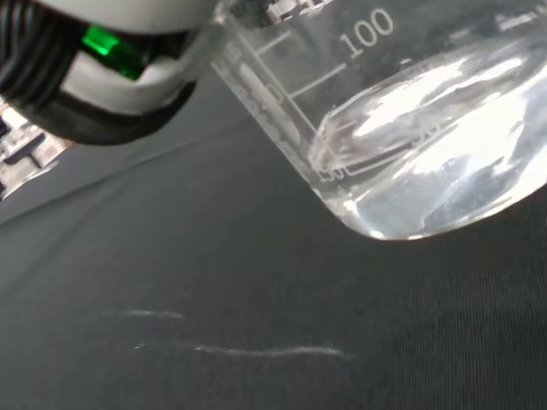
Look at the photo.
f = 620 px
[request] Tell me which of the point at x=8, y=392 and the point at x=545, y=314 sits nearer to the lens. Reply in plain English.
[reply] The point at x=545, y=314, it seems.
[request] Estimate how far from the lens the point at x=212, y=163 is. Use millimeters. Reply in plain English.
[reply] About 370 mm.
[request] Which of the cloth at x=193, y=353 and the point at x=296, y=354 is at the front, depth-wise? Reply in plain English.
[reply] The point at x=296, y=354, it seems.
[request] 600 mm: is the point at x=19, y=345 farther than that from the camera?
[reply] No
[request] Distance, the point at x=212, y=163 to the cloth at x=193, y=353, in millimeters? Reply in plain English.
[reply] About 190 mm apart.
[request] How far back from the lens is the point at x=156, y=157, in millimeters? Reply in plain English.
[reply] It's roughly 461 mm from the lens.
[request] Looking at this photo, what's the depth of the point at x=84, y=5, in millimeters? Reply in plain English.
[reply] 92 mm or so.
